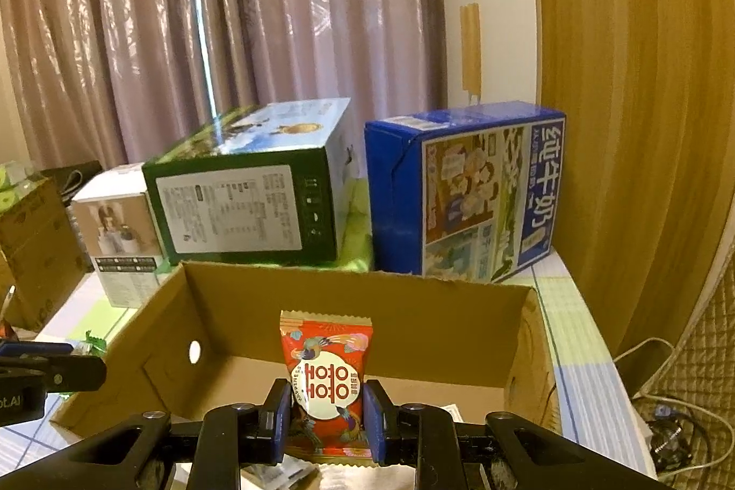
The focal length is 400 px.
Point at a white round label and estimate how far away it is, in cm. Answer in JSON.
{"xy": [325, 382], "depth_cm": 14.2}
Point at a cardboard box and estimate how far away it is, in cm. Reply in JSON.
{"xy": [462, 184], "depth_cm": 39.9}
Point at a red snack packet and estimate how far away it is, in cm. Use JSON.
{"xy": [322, 348], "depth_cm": 15.1}
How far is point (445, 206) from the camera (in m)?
0.402
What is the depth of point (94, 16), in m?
1.089
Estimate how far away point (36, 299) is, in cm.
103.7
